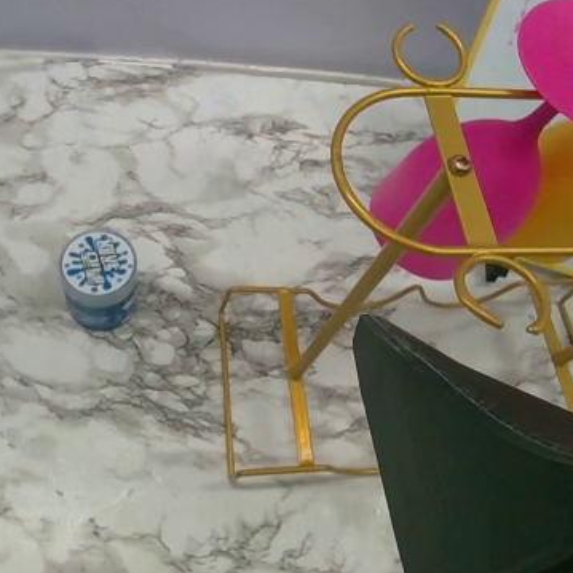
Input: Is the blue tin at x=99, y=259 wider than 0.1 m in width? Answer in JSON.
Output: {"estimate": false}
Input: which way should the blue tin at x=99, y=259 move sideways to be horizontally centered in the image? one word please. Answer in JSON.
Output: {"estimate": "right"}
